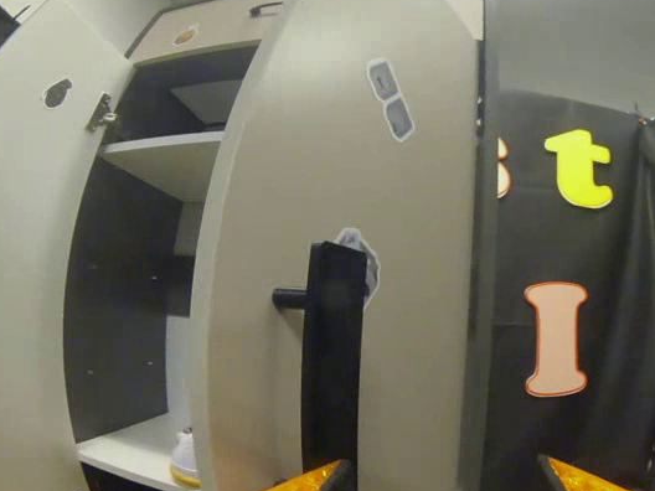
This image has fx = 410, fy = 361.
The depth of pixel x=535, y=243 is 92 centimeters.
The z-distance from the camera to pixel x=527, y=137 is 101 centimeters.
The scene depth at pixel x=571, y=444 is 76 centimeters.
In camera coordinates, pixel x=582, y=47 has a depth of 103 centimeters.
Between pixel x=571, y=444 and pixel x=140, y=243, the distance is 111 centimeters.
Seen from the camera, pixel x=364, y=149 lies at a depth of 24 centimeters.
In the comparison between pixel x=140, y=243 and pixel x=553, y=159, the closer to the camera is pixel x=140, y=243.
